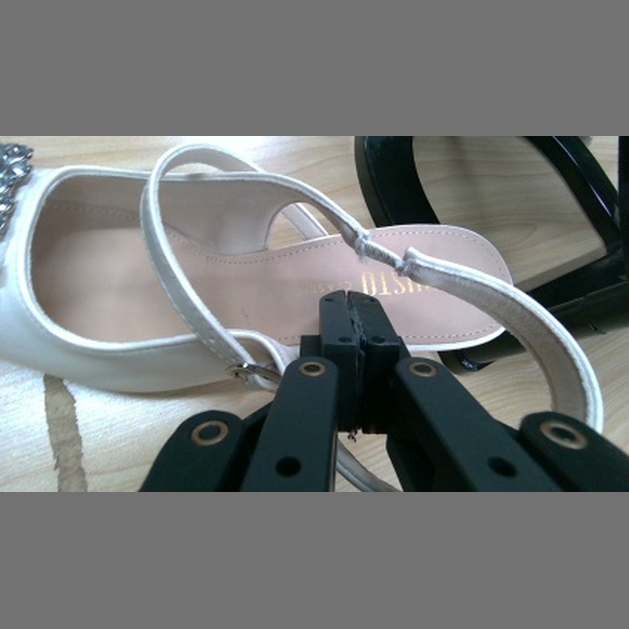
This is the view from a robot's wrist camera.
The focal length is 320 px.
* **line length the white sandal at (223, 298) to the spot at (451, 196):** 190 millimeters
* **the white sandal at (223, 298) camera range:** 147 millimeters
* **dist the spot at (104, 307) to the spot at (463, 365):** 182 millimeters
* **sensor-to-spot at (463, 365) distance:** 180 millimeters
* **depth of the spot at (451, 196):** 240 millimeters
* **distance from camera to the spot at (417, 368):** 78 millimeters
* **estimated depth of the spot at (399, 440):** 78 millimeters
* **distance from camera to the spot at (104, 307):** 136 millimeters
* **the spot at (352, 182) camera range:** 209 millimeters
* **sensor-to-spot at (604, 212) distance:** 285 millimeters
